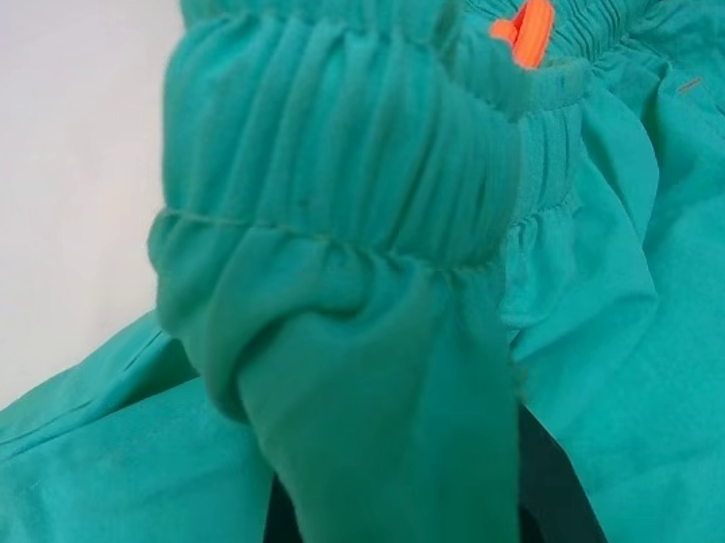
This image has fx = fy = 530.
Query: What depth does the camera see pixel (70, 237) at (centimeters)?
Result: 23.1
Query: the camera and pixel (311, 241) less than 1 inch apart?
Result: No.
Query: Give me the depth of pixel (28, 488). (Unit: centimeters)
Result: 11.9
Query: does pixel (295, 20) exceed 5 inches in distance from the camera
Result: No.
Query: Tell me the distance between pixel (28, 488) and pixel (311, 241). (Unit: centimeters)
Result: 10.7
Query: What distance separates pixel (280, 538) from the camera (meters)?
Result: 0.061
